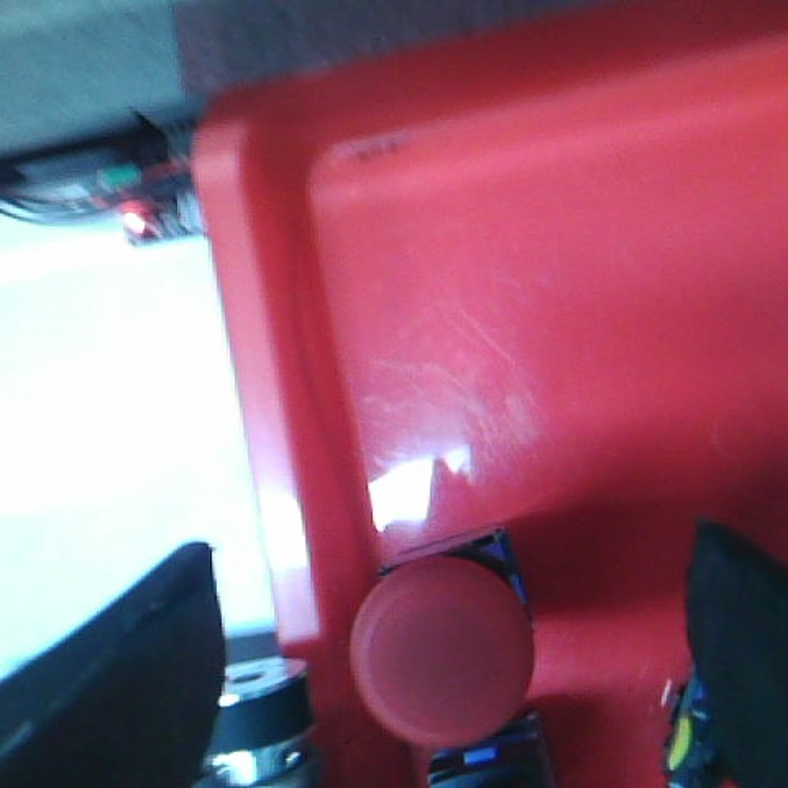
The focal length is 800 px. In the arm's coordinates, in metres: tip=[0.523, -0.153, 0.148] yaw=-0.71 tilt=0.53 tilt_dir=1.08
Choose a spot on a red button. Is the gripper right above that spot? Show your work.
Red button: at (444, 636)
Spot straight below the gripper: (494, 564)
Error right in the image ≈ -0.011 m
Error up in the image ≈ -0.013 m
Image right, in the arm's axes = (cos(yaw), sin(yaw)) = (cos(-0.71), sin(-0.71)) = (0.758, -0.652)
Image up, in the arm's axes = (-sin(yaw), cos(yaw)) = (0.652, 0.758)
Move = error right × image right + error up × image up = -0.011 × (0.758, -0.652) + (-0.013) × (0.652, 0.758) = (-0.017, -0.003) m
New position = tip + move = (0.523, -0.153) + (-0.017, -0.003) = (0.506, -0.156) m
Distance to move = √((-0.017)² + (-0.003)²) = 0.017 m
Lined up (within 0.02 m)? 0.017 < 0.02, so yes
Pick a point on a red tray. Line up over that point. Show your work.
Red tray: at (593, 279)
Spot straight below the gripper: (494, 564)
Error right in the image ≈ 0.027 m
Error up in the image ≈ 0.079 m
Image right, in the arm's axes = (cos(yaw), sin(yaw)) = (cos(-0.71), sin(-0.71)) = (0.758, -0.652)
Image up, in the arm's axes = (-sin(yaw), cos(yaw)) = (0.652, 0.758)
Move = error right × image right + error up × image up = 0.027 × (0.758, -0.652) + 0.079 × (0.652, 0.758) = (0.072, 0.042) m
New position = tip + move = (0.523, -0.153) + (0.072, 0.042) = (0.595, -0.111) m
Distance to move = √(0.072² + 0.042²) = 0.083 m
Lined up to begin with (within 0.02 m)? 0.083 ≥ 0.02, so no
